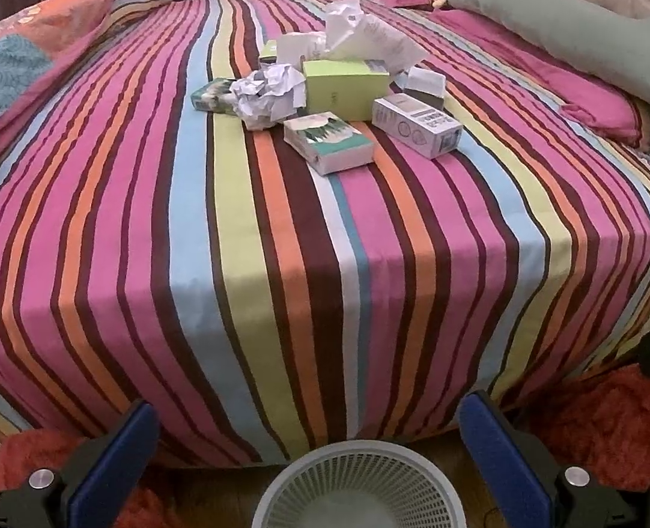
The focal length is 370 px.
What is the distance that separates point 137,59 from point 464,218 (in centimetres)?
65.0

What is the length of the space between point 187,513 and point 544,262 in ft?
2.178

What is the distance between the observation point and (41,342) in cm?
22.6

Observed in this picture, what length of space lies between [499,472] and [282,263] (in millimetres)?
198

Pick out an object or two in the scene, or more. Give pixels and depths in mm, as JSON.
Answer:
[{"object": "flat packet", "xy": [328, 143], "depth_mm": 292}, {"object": "green box", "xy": [345, 89], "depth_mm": 339}, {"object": "bed", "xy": [249, 284], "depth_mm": 247}, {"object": "white carton", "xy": [417, 125], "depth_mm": 314}, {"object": "crumpled paper ball", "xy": [267, 95], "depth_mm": 314}]

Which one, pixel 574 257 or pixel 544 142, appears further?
pixel 544 142

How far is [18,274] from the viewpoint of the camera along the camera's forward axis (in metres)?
0.234

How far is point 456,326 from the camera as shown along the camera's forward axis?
1.001ft

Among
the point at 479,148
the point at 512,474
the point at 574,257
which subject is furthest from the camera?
the point at 479,148

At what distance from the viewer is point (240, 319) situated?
9.93 inches

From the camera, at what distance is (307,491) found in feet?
1.501

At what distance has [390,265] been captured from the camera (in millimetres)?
260

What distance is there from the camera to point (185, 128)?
357 mm

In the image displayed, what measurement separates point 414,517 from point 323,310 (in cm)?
39.8

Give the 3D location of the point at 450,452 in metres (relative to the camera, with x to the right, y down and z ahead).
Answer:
(0.243, 0.351, 0.605)

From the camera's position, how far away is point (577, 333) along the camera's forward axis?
370 mm

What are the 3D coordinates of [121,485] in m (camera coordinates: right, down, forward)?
(-0.052, 0.055, 0.071)

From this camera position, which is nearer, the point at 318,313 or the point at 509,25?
the point at 318,313
